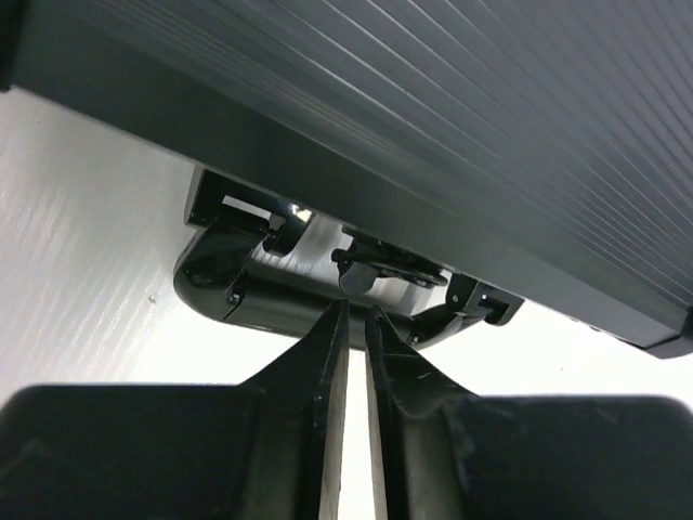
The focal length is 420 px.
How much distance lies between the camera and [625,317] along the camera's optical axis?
0.162 m

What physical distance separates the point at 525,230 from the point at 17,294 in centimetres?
16.6

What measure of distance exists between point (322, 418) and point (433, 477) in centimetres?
2.8

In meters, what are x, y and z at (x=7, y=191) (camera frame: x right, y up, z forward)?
(-0.111, 0.022, 0.134)

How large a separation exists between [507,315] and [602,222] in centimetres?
7.0

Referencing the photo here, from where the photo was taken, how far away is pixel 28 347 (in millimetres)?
149

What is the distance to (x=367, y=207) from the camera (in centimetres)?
9.3

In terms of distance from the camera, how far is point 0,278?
0.140m

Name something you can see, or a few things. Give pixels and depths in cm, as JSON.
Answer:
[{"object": "latch", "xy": [374, 265], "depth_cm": 15.5}]

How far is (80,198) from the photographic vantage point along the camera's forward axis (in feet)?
0.473

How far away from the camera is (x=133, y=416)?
0.108ft

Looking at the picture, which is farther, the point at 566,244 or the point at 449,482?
the point at 566,244

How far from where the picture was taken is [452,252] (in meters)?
0.110

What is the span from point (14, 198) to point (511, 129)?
0.501ft

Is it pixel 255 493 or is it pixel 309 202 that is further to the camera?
pixel 309 202

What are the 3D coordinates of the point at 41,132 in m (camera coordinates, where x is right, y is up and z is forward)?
(-0.099, 0.041, 0.134)

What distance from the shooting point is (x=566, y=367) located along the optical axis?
33.5 centimetres

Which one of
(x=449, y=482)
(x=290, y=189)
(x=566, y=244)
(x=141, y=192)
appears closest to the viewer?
(x=449, y=482)
